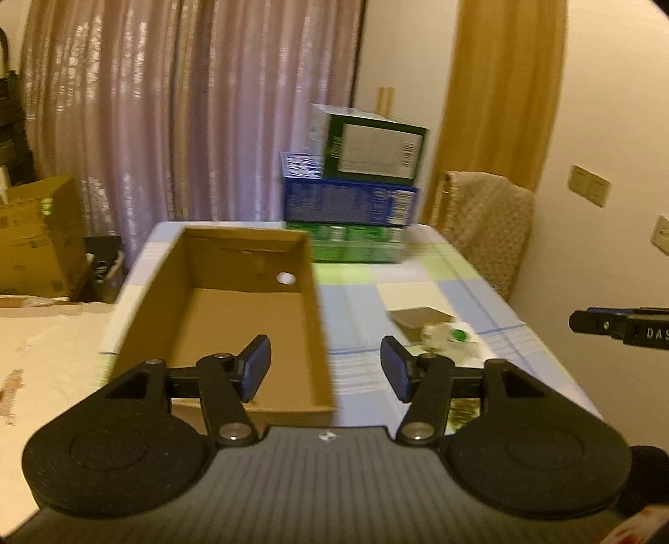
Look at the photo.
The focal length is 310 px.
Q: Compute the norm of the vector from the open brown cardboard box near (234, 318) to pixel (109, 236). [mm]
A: 1456 millimeters
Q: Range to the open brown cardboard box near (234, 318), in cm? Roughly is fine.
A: 50 centimeters
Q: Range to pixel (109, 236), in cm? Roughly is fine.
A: 145 centimeters
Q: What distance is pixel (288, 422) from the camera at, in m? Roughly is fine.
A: 0.24 meters
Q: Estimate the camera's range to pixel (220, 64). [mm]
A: 1171 millimeters
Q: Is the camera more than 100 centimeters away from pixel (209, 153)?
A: yes
